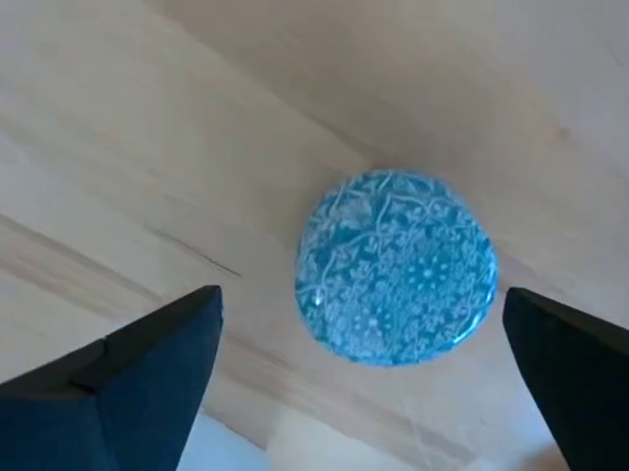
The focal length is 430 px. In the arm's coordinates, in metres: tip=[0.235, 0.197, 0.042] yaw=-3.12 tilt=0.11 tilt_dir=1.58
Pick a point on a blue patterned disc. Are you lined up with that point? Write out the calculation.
Blue patterned disc: at (396, 270)
Spot straight below the gripper: (366, 280)
Offset right in the image ~ 0.008 m
Offset up in the image ~ 0.003 m
Image right, in the arm's axes = (cos(yaw), sin(yaw)) = (cos(-3.12), sin(-3.12)) = (-1.000, -0.022)
Image up, in the arm's axes = (-sin(yaw), cos(yaw)) = (0.022, -1.000)
Move = offset right * image right + offset up * image up = 0.008 * (-1.000, -0.022) + 0.003 * (0.022, -1.000) = (-0.008, -0.003) m
New position = tip + move = (0.235, 0.197) + (-0.008, -0.003) = (0.227, 0.194) m
Distance to move = sqrt((-0.008)**2 + (-0.003)**2) = 0.009 m
Lined up (within 0.02 m)? 0.009 < 0.02, so yes
